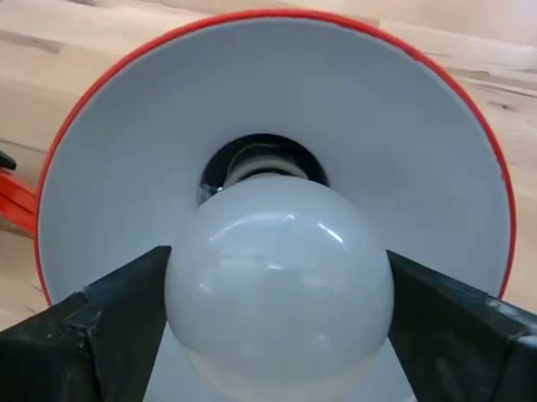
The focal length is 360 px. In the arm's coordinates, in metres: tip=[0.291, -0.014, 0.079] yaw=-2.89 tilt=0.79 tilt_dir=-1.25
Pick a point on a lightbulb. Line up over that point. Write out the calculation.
Lightbulb: pixel (280, 284)
Where the gripper would land: (277, 265)
Offset right in the picture ≈ -0.001 m
Offset up in the picture ≈ -0.011 m
Picture right, in the arm's axes = (cos(yaw), sin(yaw)) = (cos(-2.89), sin(-2.89)) = (-0.969, -0.249)
Picture up, in the arm's axes = (-sin(yaw), cos(yaw)) = (0.249, -0.969)
Move = offset right × picture right + offset up × picture up = -0.001 × (-0.969, -0.249) + (-0.011) × (0.249, -0.969) = (-0.002, 0.011) m
New position = tip + move = (0.291, -0.014) + (-0.002, 0.011) = (0.289, -0.003) m
Distance to move = √((-0.002)² + 0.011²) = 0.011 m
Lined up to begin with (within 0.02 m)? 0.011 < 0.02, so yes
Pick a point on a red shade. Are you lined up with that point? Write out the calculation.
Red shade: pixel (436, 146)
Where the gripper would land: (277, 265)
Offset right in the picture ≈ 0.044 m
Offset up in the picture ≈ 0.028 m
Picture right, in the arm's axes = (cos(yaw), sin(yaw)) = (cos(-2.89), sin(-2.89)) = (-0.969, -0.249)
Picture up, in the arm's axes = (-sin(yaw), cos(yaw)) = (0.249, -0.969)
Move = offset right × picture right + offset up × picture up = 0.044 × (-0.969, -0.249) + 0.028 × (0.249, -0.969) = (-0.036, -0.038) m
New position = tip + move = (0.291, -0.014) + (-0.036, -0.038) = (0.255, -0.052) m
Distance to move = √((-0.036)² + (-0.038)²) = 0.052 m
Lined up (within 0.02 m)? 0.052 ≥ 0.02, so no
